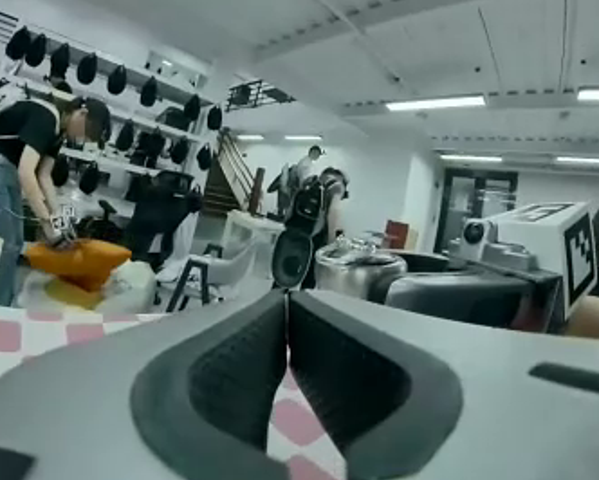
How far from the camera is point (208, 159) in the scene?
2.476m

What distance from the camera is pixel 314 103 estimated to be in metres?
4.018

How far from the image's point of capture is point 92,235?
6.793ft

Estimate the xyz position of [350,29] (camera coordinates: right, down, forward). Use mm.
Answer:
(523, -1909, 2009)

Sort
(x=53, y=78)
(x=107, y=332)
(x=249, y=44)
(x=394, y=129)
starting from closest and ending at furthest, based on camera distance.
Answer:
1. (x=107, y=332)
2. (x=53, y=78)
3. (x=249, y=44)
4. (x=394, y=129)

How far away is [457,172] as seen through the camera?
16.070 feet

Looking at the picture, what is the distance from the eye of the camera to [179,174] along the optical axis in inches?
69.56

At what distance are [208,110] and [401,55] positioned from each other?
2263mm

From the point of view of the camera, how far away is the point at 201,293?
4.877 feet

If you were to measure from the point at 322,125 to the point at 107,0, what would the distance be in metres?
4.108

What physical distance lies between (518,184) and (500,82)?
103.37 inches

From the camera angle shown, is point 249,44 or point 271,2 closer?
point 271,2

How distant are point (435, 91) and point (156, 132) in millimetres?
3548

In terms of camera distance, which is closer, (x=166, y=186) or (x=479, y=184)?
(x=166, y=186)

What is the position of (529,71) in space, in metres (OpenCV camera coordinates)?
(2.610, -1.638, 2.117)

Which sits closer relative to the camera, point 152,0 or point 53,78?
point 53,78

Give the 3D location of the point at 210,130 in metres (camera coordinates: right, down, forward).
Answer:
(-0.905, -1.068, 2.484)

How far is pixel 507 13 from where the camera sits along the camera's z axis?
143.3 cm

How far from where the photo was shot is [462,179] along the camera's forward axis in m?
4.862

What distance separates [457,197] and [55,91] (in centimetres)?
610.1

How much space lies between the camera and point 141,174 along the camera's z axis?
6.836ft

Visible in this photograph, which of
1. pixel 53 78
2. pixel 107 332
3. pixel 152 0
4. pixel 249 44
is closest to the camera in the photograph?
pixel 107 332

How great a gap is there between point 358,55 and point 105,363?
3.470m
